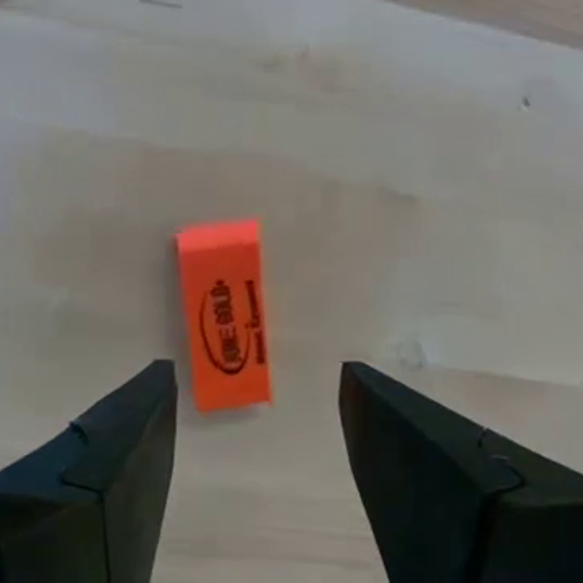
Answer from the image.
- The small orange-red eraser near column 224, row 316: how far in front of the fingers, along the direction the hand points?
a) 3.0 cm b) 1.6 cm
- a)
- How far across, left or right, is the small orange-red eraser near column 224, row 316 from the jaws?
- left 0.9 cm
